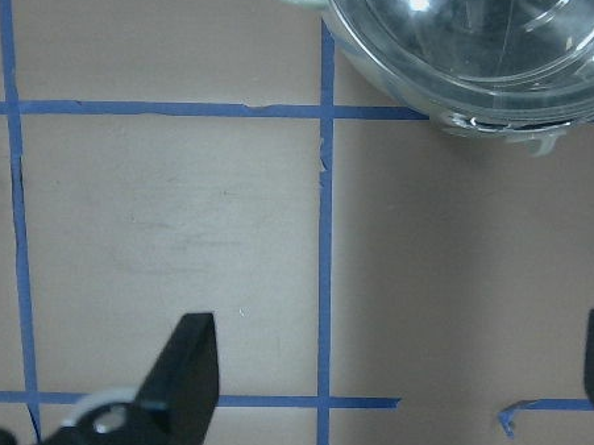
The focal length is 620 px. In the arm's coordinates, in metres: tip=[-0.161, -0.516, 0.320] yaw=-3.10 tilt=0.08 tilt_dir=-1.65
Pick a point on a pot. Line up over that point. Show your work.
Pot: at (516, 11)
Going straight down, the gripper lands at: (376, 178)
Offset right in the image ≈ 0.091 m
Offset up in the image ≈ 0.115 m
Image right, in the arm's axes = (cos(yaw), sin(yaw)) = (cos(-3.10), sin(-3.10)) = (-0.999, -0.042)
Image up, in the arm's axes = (-sin(yaw), cos(yaw)) = (0.042, -0.999)
Move = offset right * image right + offset up * image up = 0.091 * (-0.999, -0.042) + 0.115 * (0.042, -0.999) = (-0.086, -0.119) m
Target = tip + move = (-0.161, -0.516) + (-0.086, -0.119) = (-0.247, -0.635) m
Distance to move = sqrt((-0.086)^2 + (-0.119)^2) = 0.147 m
Already lined up (within 0.02 m)? 0.147 >= 0.02, so no
